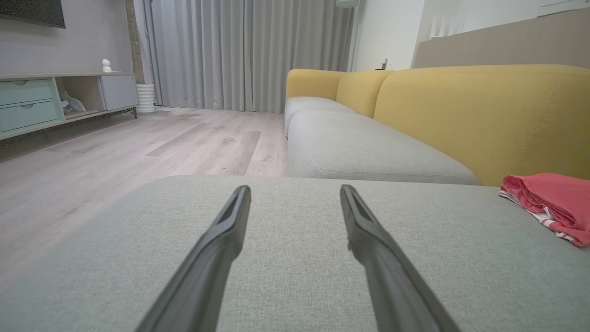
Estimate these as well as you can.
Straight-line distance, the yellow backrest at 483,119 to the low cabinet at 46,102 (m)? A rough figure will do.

Close to 2.50 m.

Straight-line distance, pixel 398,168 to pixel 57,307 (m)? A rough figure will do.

Close to 0.71 m.

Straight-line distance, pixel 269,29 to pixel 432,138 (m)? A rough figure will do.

Close to 3.09 m.

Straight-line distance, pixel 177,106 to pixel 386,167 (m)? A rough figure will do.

Close to 3.67 m.

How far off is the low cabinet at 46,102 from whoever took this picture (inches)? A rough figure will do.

Depth: 58 in.

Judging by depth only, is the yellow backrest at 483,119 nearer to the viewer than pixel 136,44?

Yep

